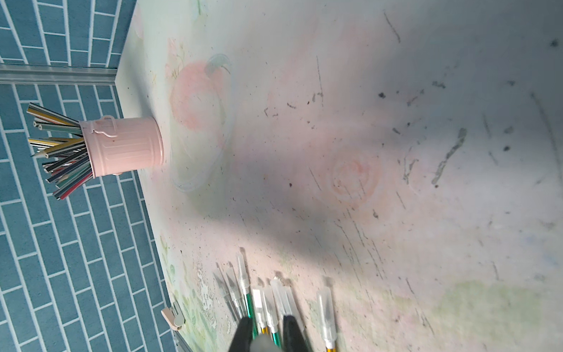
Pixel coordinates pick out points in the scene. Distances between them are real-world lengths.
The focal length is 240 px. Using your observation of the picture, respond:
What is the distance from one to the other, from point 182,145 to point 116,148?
121mm

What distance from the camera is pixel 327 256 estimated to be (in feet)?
0.63

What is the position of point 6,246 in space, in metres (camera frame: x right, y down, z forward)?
(-0.642, 0.153, 0.498)

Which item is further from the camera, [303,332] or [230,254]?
[230,254]

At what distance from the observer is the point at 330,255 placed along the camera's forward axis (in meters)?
0.19

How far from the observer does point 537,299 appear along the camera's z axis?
11.0 cm

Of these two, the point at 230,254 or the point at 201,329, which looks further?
the point at 201,329

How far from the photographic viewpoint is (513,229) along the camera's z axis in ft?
0.37

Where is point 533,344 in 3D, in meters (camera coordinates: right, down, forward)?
(0.113, 0.071, 0.114)

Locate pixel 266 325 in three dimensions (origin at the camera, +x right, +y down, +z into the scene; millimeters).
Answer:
(-18, 163, 271)

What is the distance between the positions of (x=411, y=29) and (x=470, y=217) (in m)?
0.09

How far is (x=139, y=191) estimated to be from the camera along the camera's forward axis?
0.69 metres

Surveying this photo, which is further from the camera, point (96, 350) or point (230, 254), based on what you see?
point (96, 350)

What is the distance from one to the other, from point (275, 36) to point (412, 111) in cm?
11.4

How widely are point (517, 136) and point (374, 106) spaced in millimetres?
61

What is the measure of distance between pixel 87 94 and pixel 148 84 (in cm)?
35.5

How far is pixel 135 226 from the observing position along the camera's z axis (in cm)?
68.0

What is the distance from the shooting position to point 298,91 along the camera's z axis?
0.597ft

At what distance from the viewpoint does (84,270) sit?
59.0 cm

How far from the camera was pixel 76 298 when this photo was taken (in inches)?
22.56

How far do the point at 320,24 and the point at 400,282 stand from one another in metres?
0.16

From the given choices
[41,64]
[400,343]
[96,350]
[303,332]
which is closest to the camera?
[400,343]

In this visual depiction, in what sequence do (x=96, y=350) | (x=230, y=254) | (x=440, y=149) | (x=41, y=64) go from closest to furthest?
(x=440, y=149), (x=230, y=254), (x=41, y=64), (x=96, y=350)
